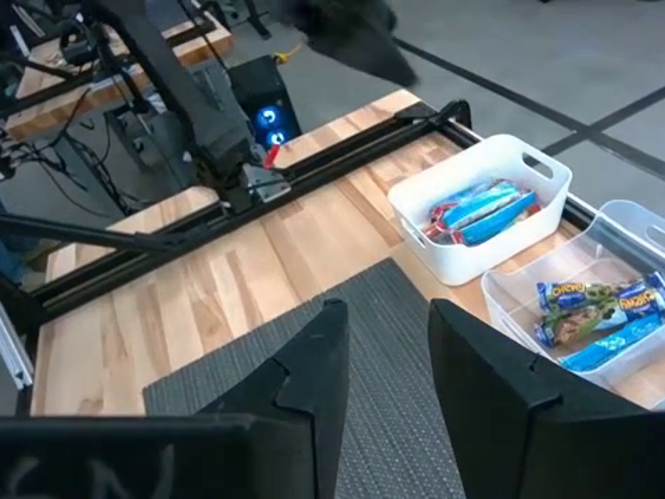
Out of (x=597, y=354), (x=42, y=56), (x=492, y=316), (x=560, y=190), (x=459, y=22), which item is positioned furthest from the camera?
(x=459, y=22)

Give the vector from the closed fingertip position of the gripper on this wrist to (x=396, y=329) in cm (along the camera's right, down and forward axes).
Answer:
(6.0, 7.6, 41.9)

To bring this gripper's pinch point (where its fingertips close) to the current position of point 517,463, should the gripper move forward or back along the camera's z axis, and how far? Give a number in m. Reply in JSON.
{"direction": "back", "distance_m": 0.046}

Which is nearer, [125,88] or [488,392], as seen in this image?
[488,392]

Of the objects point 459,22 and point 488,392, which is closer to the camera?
point 488,392

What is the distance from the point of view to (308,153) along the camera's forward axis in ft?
2.802

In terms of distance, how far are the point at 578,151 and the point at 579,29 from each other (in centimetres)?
130.1

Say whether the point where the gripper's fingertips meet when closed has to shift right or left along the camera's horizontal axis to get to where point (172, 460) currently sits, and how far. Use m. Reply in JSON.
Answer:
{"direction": "left", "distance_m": 0.028}

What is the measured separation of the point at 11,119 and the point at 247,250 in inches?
48.98

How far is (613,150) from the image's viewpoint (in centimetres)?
187.5

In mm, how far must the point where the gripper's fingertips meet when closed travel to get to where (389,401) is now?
387

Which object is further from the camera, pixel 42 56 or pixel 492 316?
pixel 42 56

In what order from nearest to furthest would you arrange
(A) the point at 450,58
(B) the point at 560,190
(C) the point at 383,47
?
(C) the point at 383,47 < (B) the point at 560,190 < (A) the point at 450,58

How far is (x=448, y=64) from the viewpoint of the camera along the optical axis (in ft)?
9.299

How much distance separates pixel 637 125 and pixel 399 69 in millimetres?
2118

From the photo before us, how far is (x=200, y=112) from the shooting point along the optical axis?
0.643m

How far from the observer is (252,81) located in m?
2.117

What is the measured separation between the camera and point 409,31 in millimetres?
3359

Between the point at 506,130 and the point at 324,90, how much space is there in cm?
131.2

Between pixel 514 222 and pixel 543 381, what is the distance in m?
0.530

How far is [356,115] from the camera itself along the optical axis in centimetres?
90.6

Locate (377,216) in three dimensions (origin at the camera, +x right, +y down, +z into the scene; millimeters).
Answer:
(68, -49, 674)

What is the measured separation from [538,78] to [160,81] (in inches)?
94.60

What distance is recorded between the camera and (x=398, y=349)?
1.667ft

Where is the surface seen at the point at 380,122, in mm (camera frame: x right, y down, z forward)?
(89, -234, 825)

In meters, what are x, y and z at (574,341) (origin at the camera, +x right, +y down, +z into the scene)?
(0.245, 0.093, 0.443)

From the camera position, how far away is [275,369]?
0.070 meters
